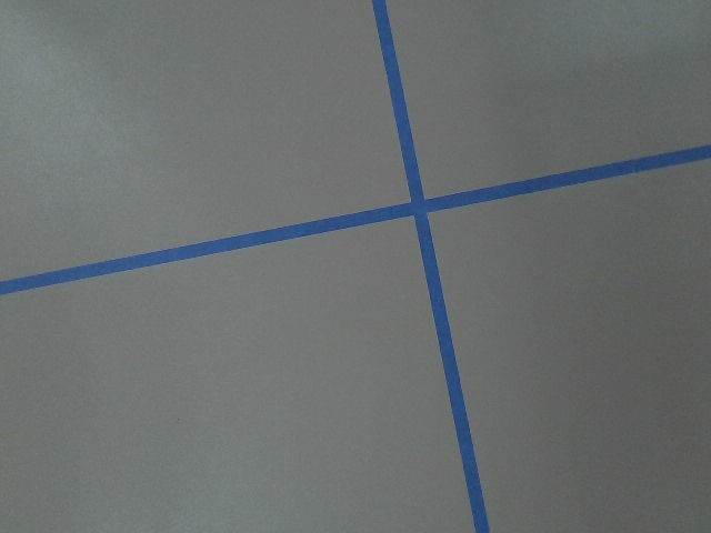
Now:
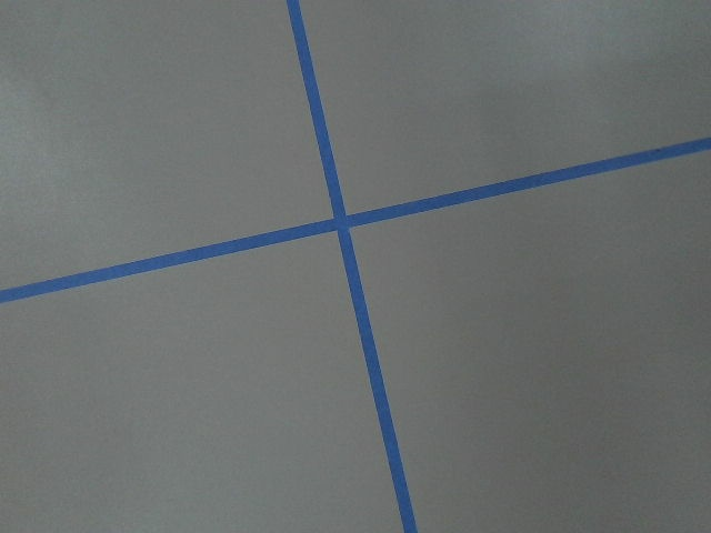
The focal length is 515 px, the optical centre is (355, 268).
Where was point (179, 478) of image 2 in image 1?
[243, 469]
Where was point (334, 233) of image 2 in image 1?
[411, 218]
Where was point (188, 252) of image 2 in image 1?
[256, 235]
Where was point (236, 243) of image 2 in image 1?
[306, 227]
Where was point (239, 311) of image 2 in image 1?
[308, 299]
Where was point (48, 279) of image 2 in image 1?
[111, 259]
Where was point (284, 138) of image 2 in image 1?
[360, 114]
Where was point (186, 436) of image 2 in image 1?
[251, 427]
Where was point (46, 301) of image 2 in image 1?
[109, 282]
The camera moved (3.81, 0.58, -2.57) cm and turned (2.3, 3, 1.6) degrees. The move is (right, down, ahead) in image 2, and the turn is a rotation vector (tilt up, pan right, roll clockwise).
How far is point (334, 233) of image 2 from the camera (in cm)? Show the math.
Same point in image 1: (411, 218)
Lens distortion: small
With the camera's turn undone = (411, 218) rotated by (-2.3, -3, -1.6) degrees = (383, 238)
Disparity in x = 383 − 334 = 49 px
Pixels from centre = 383 − 355 = 28 px
Depth = (focal length × move right − pixels from centre × move ahead) ÷ disparity = (515 × 3.81 − 28 × (-2.57)) ÷ 49 = (1962.15 − (-71.96)) ÷ 49 = 2034.11 ÷ 49 = 41.5 cm
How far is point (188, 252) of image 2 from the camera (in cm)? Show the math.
Same point in image 1: (256, 235)
Lens distortion: small
With the camera's turn undone = (256, 235) rotated by (-2.3, -3, -1.6) degrees = (227, 259)
Disparity in x = 227 − 188 = 39 px
Pixels from centre = 227 − 355 = -128 px
Depth = (focal length × move right − pixels from centre × move ahead) ÷ disparity = (515 × 3.81 − (-128) × (-2.57)) ÷ 39 = (1962.15 − 328.96) ÷ 39 = 1633.19 ÷ 39 = 41.9 cm
